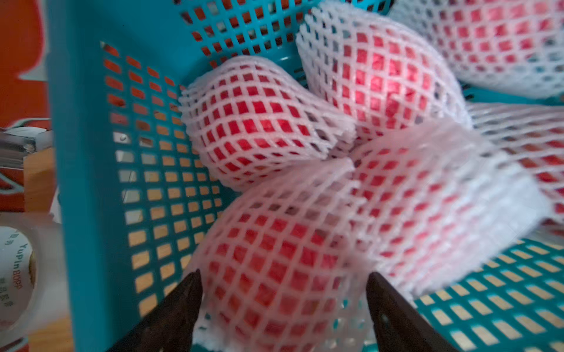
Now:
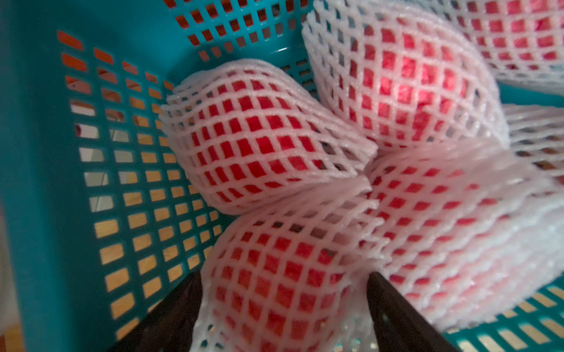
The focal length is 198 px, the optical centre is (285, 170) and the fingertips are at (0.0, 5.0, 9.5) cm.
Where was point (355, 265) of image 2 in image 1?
[347, 250]
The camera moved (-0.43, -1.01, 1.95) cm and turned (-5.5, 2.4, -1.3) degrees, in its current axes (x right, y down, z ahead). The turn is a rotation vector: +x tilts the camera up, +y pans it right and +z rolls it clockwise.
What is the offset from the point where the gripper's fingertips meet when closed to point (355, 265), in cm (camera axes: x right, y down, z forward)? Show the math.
Same point in image 1: (347, 250)
Lens distortion: small
Without the rotation = (347, 250) rotated by (5.5, -2.4, 1.3) degrees = (335, 229)
Shift in y = 229 - 265 = -36 px
Pixels from centre = 229 - 170 = 59 px
Depth = (focal length × move down - pixels from centre × move ahead) / shift = (198 × (-1.01) - 59 × 1.95) / (-36) = (-199.98 - 115.05) / (-36) = -315.03 / (-36) = 8.8 cm
Right of the camera ≈ 3.1 cm
Down from the camera ≈ 3.9 cm
From the fingertips = (right, down, depth) - fingertips = (3.1, 3.9, 8.8) - (0.0, 5.0, 9.5) = (3.1, -1.1, -0.7) cm
Between the fingers? maybe
